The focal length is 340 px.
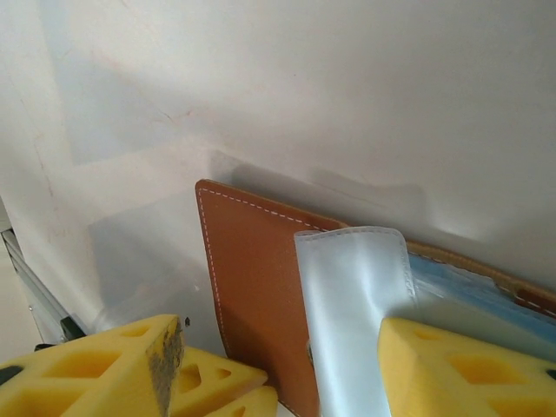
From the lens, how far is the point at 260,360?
0.15 meters

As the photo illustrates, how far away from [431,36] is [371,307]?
0.07 m

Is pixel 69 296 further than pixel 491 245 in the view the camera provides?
Yes

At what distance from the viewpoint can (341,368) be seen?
101mm

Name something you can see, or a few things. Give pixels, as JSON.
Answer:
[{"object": "clear sleeve", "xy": [347, 295]}]

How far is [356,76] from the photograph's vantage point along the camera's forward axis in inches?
3.29

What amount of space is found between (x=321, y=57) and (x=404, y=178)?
0.04m

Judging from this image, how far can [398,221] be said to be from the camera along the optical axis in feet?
0.30

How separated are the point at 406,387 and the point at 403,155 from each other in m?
0.05

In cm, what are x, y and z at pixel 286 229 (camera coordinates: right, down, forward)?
(0.3, 0.7, 10.7)

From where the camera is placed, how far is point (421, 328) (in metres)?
0.08

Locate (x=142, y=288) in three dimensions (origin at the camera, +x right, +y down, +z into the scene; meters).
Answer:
(-0.089, 0.053, 0.226)

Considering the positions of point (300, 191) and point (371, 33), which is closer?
point (371, 33)

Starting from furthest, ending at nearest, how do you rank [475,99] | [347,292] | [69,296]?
[69,296] > [347,292] > [475,99]

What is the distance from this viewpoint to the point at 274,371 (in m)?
0.14

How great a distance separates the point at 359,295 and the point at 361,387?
0.102 feet

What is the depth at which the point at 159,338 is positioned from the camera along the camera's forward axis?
0.255 feet

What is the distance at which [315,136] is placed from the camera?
0.319 feet
